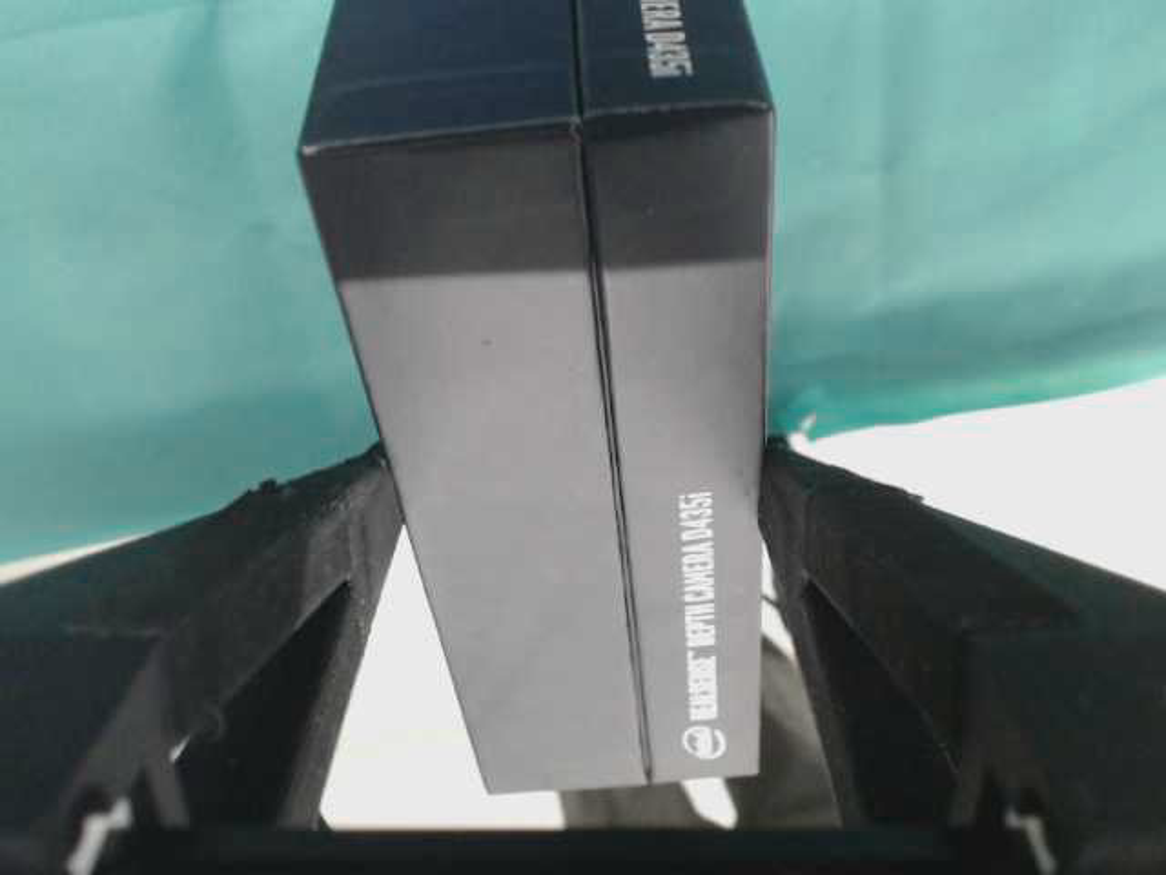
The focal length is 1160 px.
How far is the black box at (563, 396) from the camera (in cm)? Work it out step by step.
True span ~ 5.1 cm
Edges: (368, 396), (766, 396)
Span in pixels = 766 - 368 = 398 px
Depth = focal length * true span / span in pixels = 1160 * 5.1 / 398 = 14.9 cm
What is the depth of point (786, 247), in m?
0.518
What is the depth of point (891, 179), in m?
0.509
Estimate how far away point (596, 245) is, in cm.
13.2
